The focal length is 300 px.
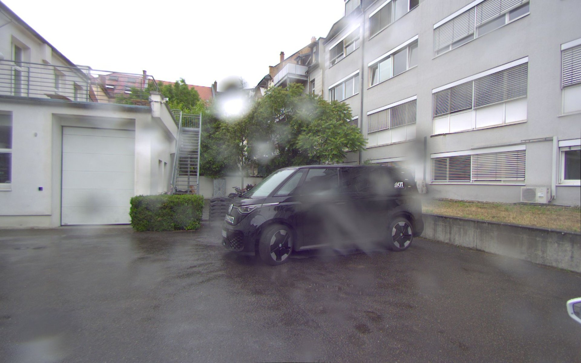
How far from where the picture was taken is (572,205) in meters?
8.76

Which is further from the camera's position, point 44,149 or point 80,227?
point 80,227

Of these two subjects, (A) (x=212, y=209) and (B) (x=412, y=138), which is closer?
(A) (x=212, y=209)

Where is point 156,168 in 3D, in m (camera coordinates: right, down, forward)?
(-6.04, -0.63, 13.25)

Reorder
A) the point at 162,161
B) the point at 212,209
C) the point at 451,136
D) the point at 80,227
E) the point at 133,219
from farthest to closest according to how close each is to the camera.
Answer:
the point at 162,161
the point at 451,136
the point at 80,227
the point at 212,209
the point at 133,219

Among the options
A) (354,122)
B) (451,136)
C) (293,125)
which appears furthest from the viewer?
(354,122)

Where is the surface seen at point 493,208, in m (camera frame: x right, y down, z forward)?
(5.91, 0.71, 8.77)

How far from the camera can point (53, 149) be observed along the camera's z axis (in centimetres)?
1002

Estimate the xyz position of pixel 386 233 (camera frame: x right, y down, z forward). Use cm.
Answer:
(209, 106, 664)

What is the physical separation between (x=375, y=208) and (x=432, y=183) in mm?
9659

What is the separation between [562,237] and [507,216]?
5.40 ft

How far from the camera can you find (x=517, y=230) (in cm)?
598

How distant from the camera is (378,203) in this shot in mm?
6558

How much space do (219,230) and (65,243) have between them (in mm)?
7709

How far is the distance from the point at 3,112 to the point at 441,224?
13.7 meters

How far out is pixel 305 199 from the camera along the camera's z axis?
5980mm

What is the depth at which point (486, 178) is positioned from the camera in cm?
1225

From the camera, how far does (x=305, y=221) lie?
231 inches

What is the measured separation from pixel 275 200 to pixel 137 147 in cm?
712

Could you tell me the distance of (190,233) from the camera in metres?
9.17

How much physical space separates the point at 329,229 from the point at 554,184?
9.01 meters

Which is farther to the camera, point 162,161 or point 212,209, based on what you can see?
point 162,161

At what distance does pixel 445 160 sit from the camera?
1403 cm
